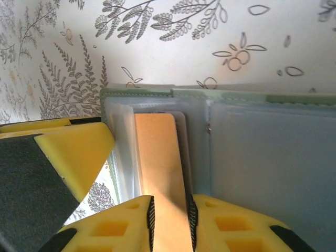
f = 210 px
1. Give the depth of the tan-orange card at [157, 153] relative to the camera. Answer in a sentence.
It's 0.100 meters away.
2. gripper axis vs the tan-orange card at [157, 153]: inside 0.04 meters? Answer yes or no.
Yes.
